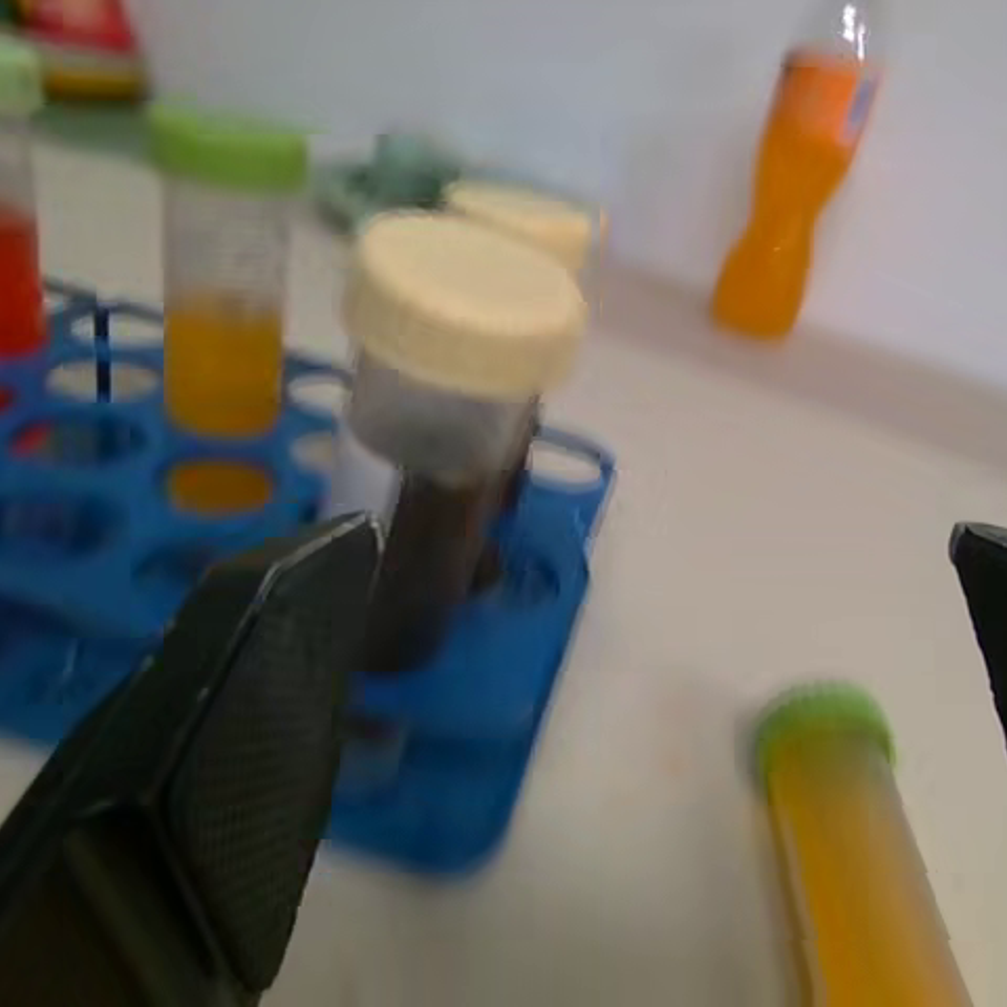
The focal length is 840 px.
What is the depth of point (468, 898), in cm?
16.6
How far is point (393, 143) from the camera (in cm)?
58.2
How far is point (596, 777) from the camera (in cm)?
20.1
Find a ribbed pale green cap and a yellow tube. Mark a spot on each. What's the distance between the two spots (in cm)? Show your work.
Ribbed pale green cap: pixel (215, 147), depth ≈ 17.5 cm
Yellow tube: pixel (867, 932), depth ≈ 15.9 cm
Gap across the image ≈ 20.7 cm
Depth gap = 17.5 - 15.9 = 1.6 cm
Total distance = sqrt(gap across the image^2 + depth gap^2) = sqrt(20.7^2 + 1.6^2) = 20.8 cm
